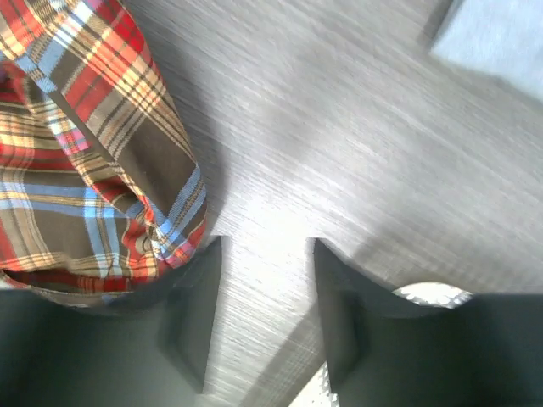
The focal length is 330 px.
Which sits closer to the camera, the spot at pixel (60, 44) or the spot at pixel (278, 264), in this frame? the spot at pixel (60, 44)
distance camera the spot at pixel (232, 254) That's 29.1 cm.
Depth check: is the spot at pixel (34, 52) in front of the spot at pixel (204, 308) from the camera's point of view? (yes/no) No.
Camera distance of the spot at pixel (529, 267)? 28.4 cm, roughly.
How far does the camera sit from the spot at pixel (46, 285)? 27.3 cm from the camera.
